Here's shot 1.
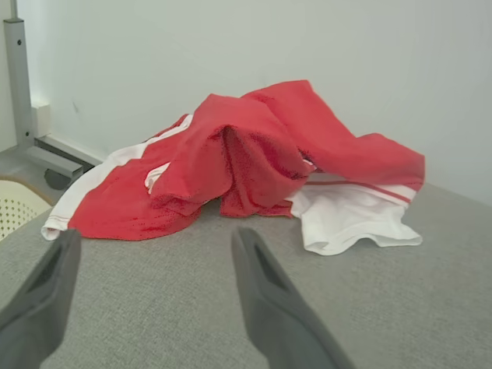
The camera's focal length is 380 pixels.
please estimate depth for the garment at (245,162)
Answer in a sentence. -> It's roughly 320 millimetres from the lens.
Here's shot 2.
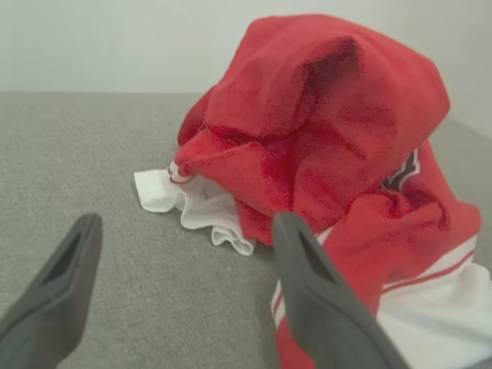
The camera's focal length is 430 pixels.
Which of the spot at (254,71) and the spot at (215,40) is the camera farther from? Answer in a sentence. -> It would be the spot at (215,40).
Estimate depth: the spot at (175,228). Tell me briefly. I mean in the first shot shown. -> Roughly 327 millimetres.
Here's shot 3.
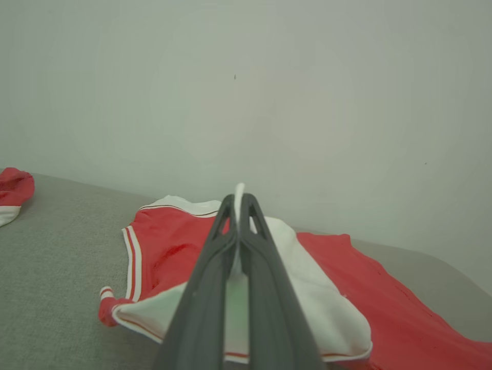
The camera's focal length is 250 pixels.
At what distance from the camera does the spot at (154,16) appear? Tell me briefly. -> Somewhere near 501 millimetres.
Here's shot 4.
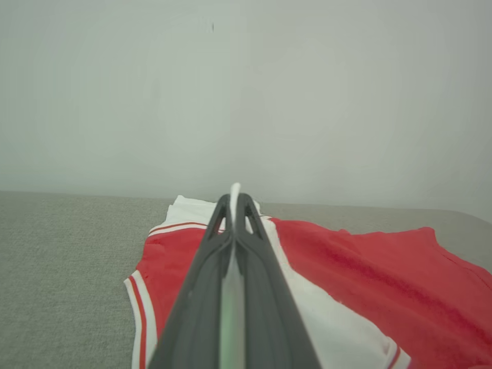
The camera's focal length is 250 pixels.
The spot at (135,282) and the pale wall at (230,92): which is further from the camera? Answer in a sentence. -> The farther one is the pale wall at (230,92).
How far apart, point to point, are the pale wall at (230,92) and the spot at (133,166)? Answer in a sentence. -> That's roughly 242 millimetres.
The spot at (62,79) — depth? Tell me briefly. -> Estimated at 405 millimetres.
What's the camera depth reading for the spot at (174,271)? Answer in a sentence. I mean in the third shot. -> It's 280 millimetres away.
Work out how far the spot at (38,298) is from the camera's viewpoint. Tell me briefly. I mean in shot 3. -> Somewhere near 205 millimetres.
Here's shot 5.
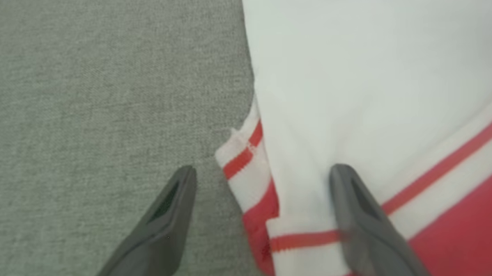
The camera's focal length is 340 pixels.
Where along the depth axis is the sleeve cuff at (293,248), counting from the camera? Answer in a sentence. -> I'd estimate 94 millimetres.
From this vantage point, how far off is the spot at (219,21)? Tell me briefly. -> Roughly 166 millimetres.
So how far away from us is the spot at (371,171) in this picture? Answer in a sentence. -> The spot at (371,171) sits about 107 millimetres away.
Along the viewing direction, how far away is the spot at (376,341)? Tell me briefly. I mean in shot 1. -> Looks like 271 millimetres.
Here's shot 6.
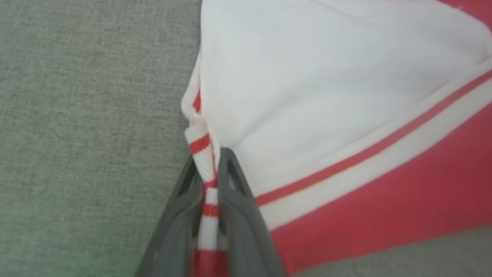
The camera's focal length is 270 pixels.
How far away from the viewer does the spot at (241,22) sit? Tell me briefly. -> Somewhere near 131 millimetres.
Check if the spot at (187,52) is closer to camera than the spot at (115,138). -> No.
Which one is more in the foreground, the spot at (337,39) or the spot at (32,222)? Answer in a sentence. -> The spot at (32,222) is the nearer one.
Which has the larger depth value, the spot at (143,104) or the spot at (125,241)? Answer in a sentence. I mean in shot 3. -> The spot at (143,104) lies farther out.
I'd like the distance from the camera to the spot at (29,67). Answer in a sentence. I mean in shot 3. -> It's roughly 490 millimetres from the lens.
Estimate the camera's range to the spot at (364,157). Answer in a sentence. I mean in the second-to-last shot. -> The depth is 110 millimetres.
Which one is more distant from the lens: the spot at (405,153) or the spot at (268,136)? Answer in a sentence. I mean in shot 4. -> It's the spot at (405,153).
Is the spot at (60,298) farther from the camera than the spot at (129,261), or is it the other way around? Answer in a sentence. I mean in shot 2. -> The more distant is the spot at (129,261).
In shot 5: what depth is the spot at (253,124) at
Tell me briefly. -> Approximately 122 millimetres.
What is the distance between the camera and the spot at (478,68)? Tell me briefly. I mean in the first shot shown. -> Looks like 652 millimetres.
